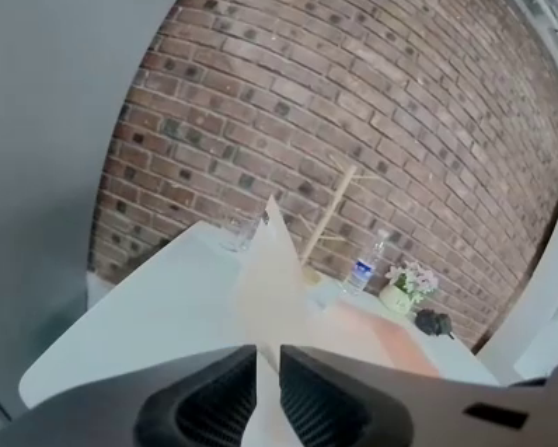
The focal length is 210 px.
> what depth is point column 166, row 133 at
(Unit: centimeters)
56.7
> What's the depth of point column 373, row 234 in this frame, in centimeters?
71.1
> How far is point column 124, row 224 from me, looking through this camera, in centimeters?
61.7
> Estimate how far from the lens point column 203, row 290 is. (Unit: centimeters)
34.3
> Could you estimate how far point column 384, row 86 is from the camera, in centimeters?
58.8
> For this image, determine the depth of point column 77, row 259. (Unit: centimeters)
51.2
